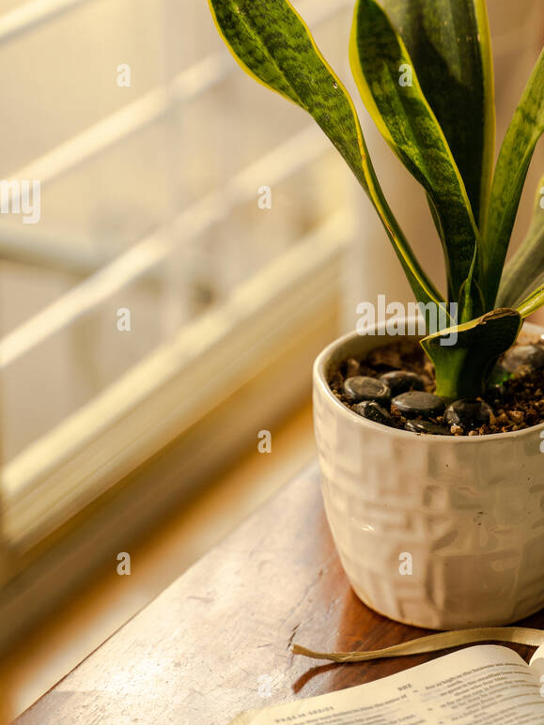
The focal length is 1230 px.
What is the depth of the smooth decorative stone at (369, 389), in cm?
76.3
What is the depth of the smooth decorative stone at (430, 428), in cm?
72.9
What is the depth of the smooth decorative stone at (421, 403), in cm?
74.4
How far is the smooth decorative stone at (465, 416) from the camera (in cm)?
74.1
